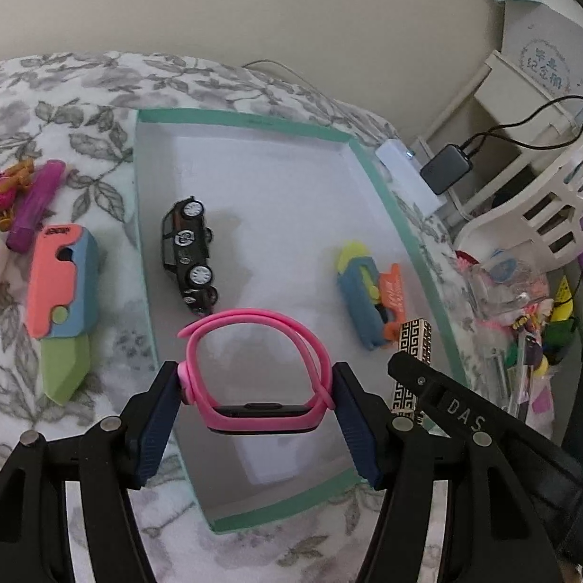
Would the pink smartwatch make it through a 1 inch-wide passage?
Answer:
No.
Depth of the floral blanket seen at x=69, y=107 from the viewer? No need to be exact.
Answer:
8 inches.
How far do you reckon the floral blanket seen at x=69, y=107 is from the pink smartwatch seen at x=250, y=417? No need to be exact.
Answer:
12 inches.
